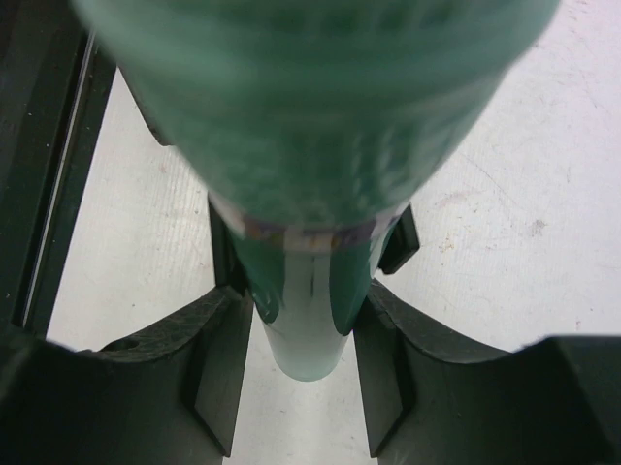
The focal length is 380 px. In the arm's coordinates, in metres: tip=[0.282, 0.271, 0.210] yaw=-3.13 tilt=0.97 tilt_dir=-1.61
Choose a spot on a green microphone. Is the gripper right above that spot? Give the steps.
Green microphone: at (313, 111)
Where the gripper would land: (301, 279)
Offset right in the image ≈ -0.005 m (measured in the arm's xy plane; from this camera angle, the point appears right of the landing spot)
Offset up in the image ≈ 0.027 m
Image right, in the arm's axes = (cos(yaw), sin(yaw)) = (cos(-3.13), sin(-3.13)) = (-1.000, -0.012)
Image up, in the arm's axes = (-sin(yaw), cos(yaw)) = (0.012, -1.000)
Move = offset right × image right + offset up × image up = -0.005 × (-1.000, -0.012) + 0.027 × (0.012, -1.000) = (0.005, -0.027) m
New position = tip + move = (0.282, 0.271) + (0.005, -0.027) = (0.287, 0.244) m
Distance to move = √(0.005² + (-0.027)²) = 0.027 m
Lined up (within 0.02 m)? 0.027 ≥ 0.02, so no
